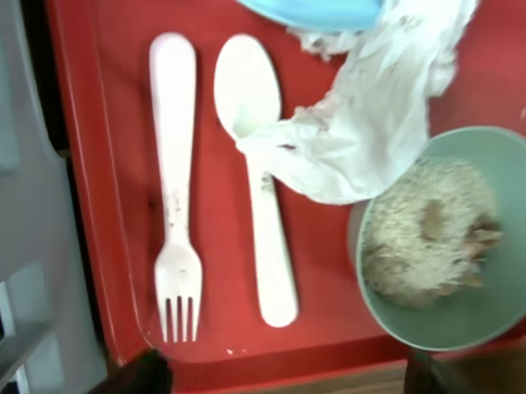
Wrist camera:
If someone blew on the crumpled napkin at (369,107) from the side facing the middle of the photo, which way would it drift in the image, left or right? Right.
Relative to the pale green bowl at (514,200), is the camera's pointing error a leftward one? Yes.
A vertical line starts at the photo's centre and slides sideways. To reach a side edge without ever crossing the crumpled napkin at (369,107), which way should it slide, left or right? Left.
